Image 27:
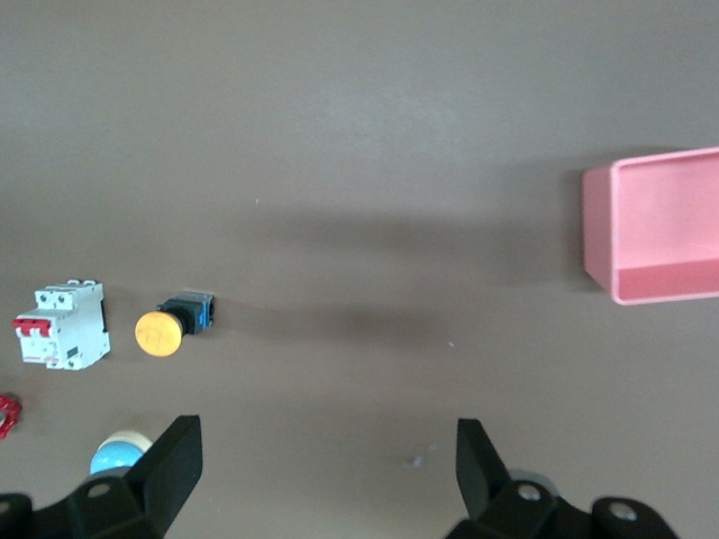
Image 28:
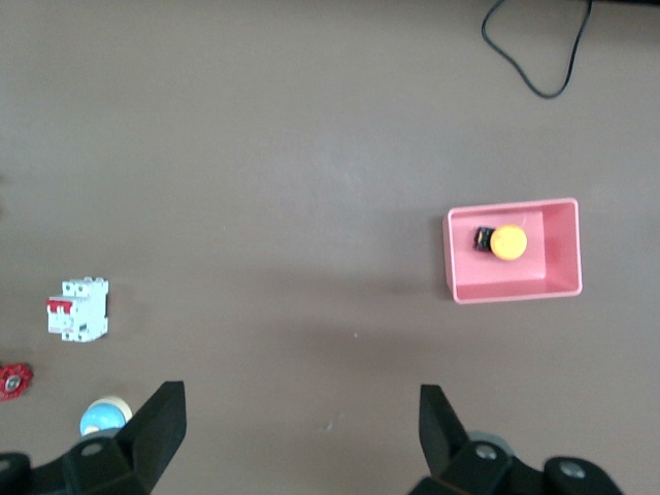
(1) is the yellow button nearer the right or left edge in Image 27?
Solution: left
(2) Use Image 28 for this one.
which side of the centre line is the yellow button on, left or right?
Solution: right
